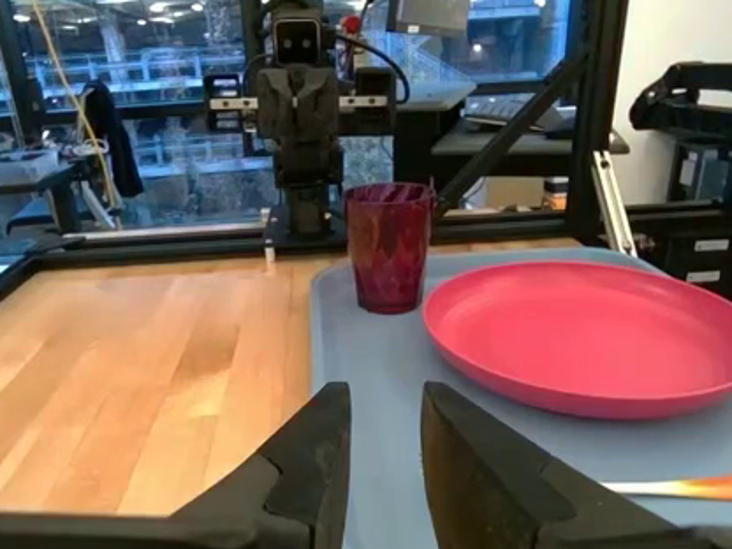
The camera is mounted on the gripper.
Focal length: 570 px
the cup at pixel (386, 206) left or right of hand - Right.
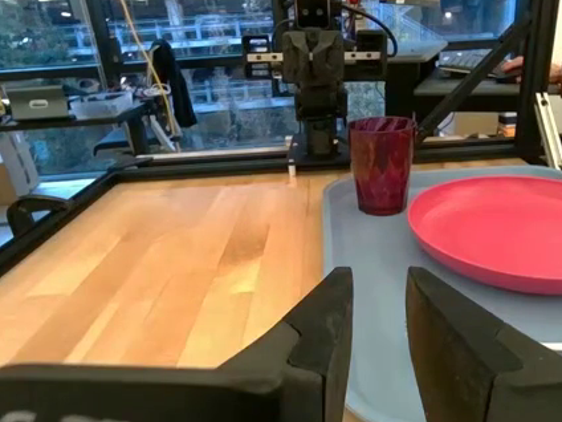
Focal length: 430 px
the cup at pixel (379, 134) left or right of hand - Right.
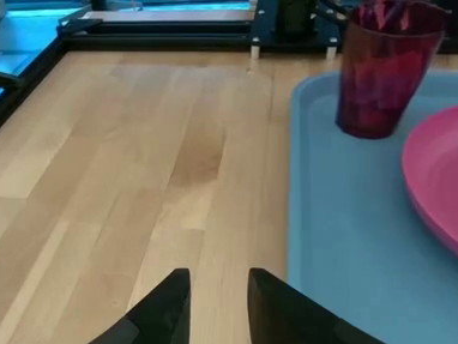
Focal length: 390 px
the cup at pixel (407, 18) left or right of hand - Right.
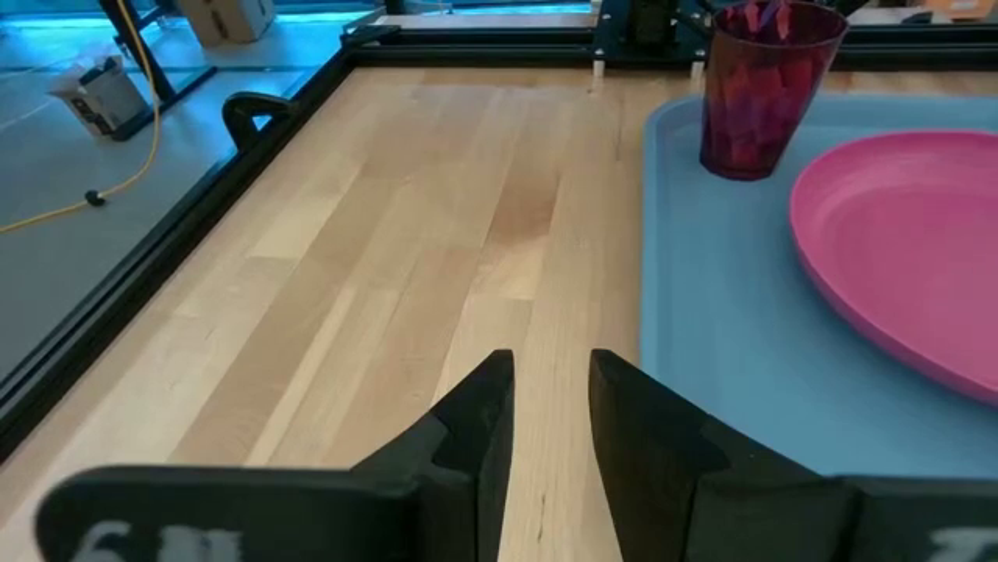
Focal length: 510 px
the cup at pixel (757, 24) left or right of hand - Right.
